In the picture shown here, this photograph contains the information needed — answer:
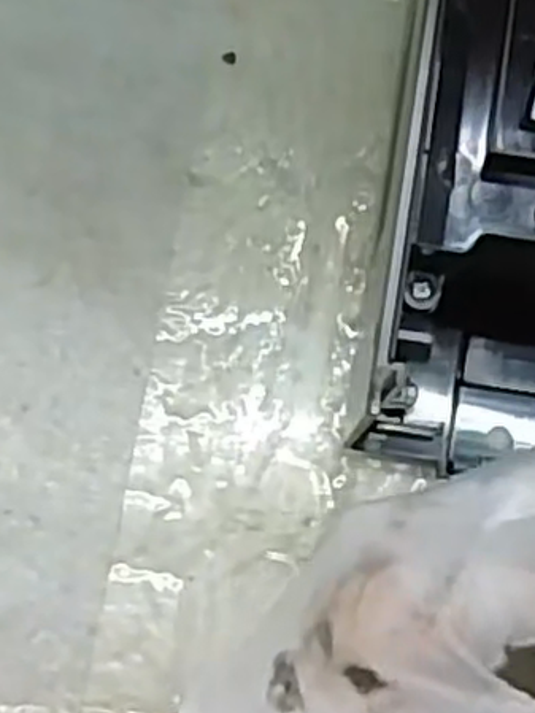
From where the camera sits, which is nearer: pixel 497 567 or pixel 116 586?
pixel 497 567

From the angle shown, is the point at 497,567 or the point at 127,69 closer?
the point at 497,567

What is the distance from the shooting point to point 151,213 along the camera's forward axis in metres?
0.334

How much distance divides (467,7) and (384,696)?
0.498 ft

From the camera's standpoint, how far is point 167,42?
345 mm

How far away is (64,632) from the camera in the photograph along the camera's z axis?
31.3cm

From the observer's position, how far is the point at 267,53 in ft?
1.133

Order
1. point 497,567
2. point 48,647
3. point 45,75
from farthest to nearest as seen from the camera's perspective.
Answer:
point 45,75 → point 48,647 → point 497,567

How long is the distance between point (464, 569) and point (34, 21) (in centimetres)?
24.4

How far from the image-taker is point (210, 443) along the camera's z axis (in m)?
0.321

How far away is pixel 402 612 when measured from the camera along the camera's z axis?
0.636ft

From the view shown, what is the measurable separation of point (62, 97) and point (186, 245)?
6.4 cm

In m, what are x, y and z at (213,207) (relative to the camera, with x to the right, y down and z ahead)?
(-0.017, -0.048, 0.334)

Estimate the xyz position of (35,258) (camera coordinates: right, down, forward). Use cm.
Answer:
(-7.3, -3.1, 33.5)

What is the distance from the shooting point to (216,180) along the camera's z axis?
1.104 ft

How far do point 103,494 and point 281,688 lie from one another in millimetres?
126

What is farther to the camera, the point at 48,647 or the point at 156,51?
the point at 156,51

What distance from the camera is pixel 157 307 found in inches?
12.90

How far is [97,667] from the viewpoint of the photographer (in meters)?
0.312

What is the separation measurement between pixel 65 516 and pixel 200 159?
12.0cm

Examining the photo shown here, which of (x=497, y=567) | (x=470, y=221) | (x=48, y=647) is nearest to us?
(x=497, y=567)

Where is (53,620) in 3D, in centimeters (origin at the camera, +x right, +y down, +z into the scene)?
(-6.3, 7.8, 31.4)

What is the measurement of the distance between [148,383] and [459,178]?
0.433 ft
